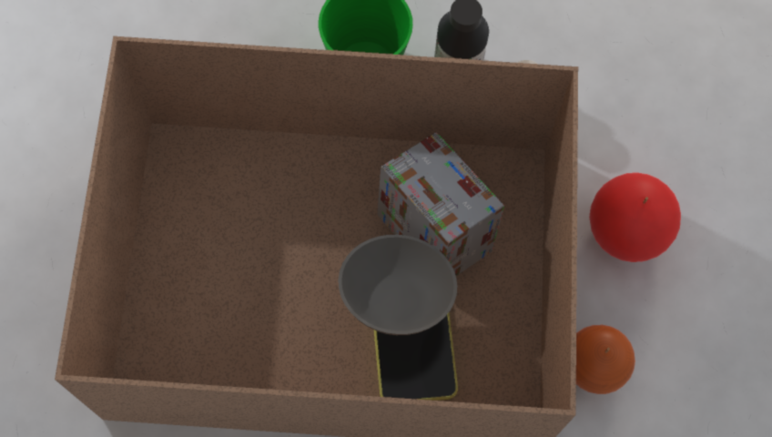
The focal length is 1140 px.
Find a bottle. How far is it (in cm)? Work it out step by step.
Pixel: (462, 32)
Opposite edges: (438, 27), (488, 30)
Apparent span = √((488 - 438)² + (30 - 27)²) = 50 px
True span ≈ 4.7 cm
Depth = focal length × true span / apparent span = 1140 × 4.7 / 50 = 107.2 cm
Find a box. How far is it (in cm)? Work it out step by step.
Pixel: (440, 202)
Opposite edges: (407, 235), (474, 174)
Apparent span = √((474 - 407)² + (235 - 174)²) = 91 px
True span ≈ 8.5 cm
Depth = focal length × true span / apparent span = 1140 × 8.5 / 91 = 106.5 cm
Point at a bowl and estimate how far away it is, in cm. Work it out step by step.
Pixel: (397, 284)
Opposite edges: (339, 284), (456, 284)
Apparent span = 456 - 339 = 117 px
True span ≈ 10.2 cm
Depth = focal length × true span / apparent span = 1140 × 10.2 / 117 = 99.4 cm
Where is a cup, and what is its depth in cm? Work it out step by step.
Pixel: (366, 25)
Opposite edges: (319, 27), (411, 27)
Apparent span = 411 - 319 = 92 px
True span ≈ 8.9 cm
Depth = focal length × true span / apparent span = 1140 × 8.9 / 92 = 110.3 cm
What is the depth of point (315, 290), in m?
1.07
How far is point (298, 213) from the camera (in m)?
1.10
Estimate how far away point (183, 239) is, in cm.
108.8
